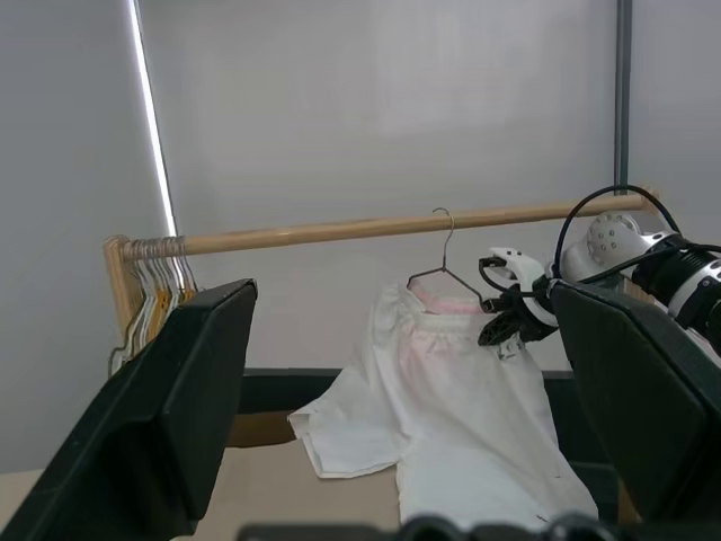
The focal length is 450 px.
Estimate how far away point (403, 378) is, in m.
0.677
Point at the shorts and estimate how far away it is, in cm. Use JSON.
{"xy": [451, 395], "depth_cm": 62.9}
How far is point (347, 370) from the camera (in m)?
0.776
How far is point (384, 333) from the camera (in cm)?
71.9
